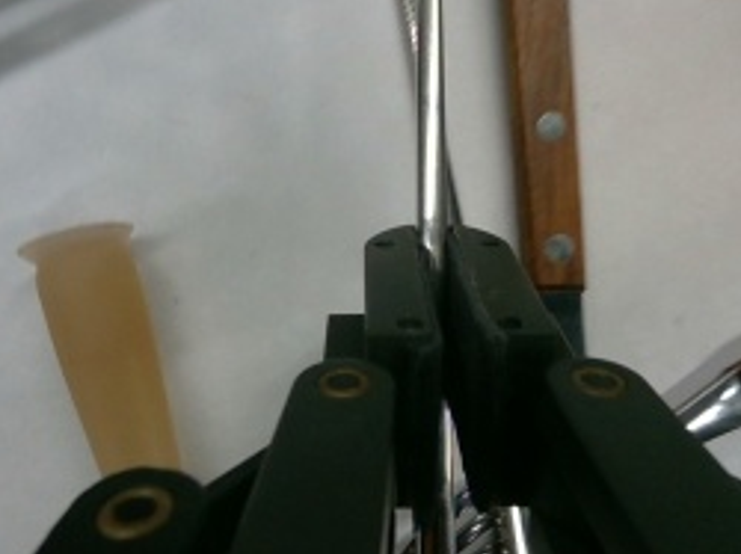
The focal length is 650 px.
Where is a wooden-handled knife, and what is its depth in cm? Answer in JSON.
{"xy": [540, 102], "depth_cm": 14.7}
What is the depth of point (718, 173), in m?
0.164
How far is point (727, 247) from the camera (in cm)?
16.2
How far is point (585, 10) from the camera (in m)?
0.163
